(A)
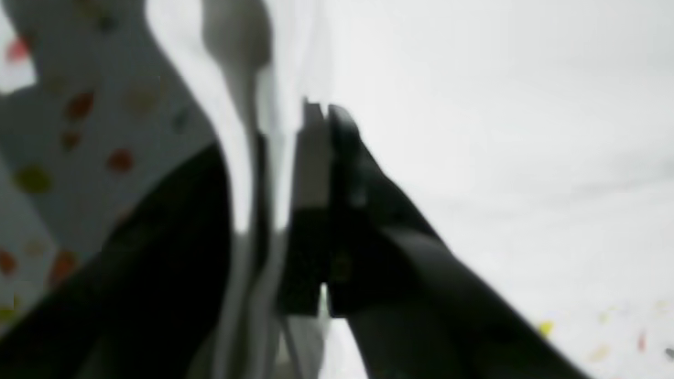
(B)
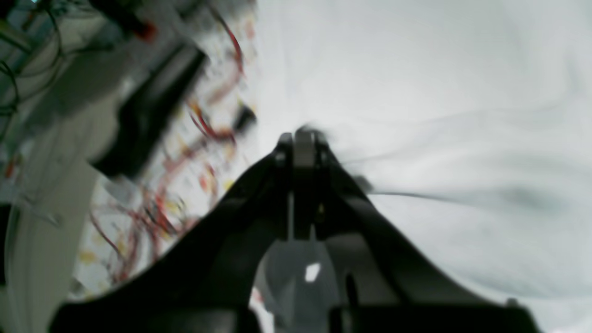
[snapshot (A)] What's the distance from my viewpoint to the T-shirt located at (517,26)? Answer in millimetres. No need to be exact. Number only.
227
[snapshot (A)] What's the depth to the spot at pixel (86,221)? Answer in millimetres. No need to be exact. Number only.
173
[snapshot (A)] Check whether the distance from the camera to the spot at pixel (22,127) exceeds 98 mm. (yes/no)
Yes
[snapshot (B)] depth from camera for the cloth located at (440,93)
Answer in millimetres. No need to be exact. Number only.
170
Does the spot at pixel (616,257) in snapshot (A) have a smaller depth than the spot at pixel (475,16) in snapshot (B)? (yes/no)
No
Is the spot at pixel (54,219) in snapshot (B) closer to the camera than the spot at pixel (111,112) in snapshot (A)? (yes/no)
No
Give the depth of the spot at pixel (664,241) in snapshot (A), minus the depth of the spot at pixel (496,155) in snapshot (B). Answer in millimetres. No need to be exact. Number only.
131
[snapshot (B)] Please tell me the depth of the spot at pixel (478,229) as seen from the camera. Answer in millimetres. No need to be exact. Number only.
135
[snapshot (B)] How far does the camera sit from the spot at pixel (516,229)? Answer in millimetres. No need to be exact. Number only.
127
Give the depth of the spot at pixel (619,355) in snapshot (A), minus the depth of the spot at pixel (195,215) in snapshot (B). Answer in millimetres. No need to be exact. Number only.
39
